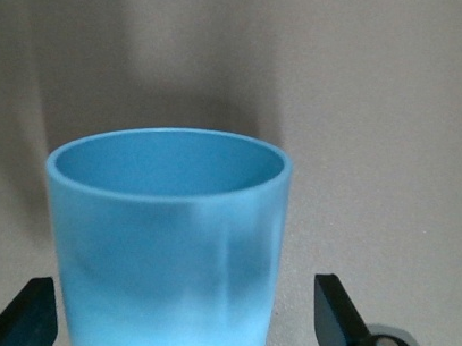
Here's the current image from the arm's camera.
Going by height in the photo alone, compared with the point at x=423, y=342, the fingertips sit higher.
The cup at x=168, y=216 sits 0.057 m from the gripper's fingertips.
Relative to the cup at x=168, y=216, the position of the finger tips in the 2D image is lower.
